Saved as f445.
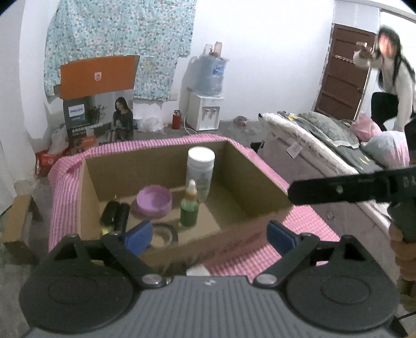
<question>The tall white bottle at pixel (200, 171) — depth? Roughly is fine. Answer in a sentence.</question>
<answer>The camera is 37 centimetres from the tall white bottle at pixel (200, 171).</answer>
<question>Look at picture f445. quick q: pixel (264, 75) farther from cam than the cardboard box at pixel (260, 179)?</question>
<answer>yes</answer>
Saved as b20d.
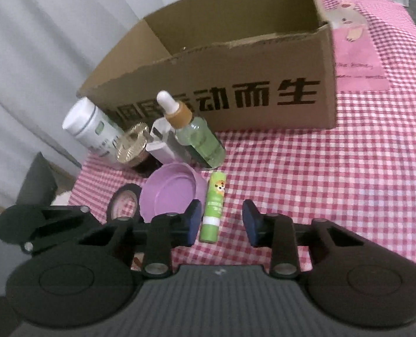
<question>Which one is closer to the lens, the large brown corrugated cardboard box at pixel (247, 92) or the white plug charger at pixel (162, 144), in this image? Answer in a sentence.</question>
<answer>It looks like the large brown corrugated cardboard box is nearer.</answer>
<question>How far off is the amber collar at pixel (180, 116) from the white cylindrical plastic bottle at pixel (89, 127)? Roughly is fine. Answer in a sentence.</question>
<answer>I'd say 14 centimetres.</answer>
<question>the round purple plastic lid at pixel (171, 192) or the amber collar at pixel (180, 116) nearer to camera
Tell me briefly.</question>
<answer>Closer: the amber collar</answer>
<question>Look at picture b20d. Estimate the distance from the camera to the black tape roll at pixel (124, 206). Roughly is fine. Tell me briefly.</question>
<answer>Maybe 25 centimetres.</answer>
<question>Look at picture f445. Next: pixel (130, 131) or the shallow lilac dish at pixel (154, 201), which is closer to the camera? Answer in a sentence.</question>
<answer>The shallow lilac dish at pixel (154, 201) is nearer the lens.</answer>
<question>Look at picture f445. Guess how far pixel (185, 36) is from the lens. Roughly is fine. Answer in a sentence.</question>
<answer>The depth is 145 centimetres.</answer>
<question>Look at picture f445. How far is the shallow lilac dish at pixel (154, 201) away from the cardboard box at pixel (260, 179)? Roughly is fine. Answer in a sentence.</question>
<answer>I'd say 22 centimetres.</answer>
